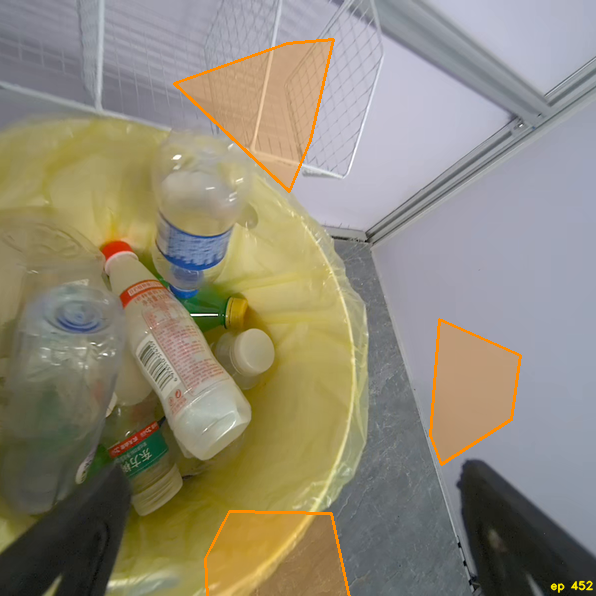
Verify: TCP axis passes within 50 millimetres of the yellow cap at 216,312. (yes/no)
No

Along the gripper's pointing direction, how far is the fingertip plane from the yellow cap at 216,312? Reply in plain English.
Something like 241 millimetres.

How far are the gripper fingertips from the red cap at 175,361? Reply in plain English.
Roughly 174 millimetres.

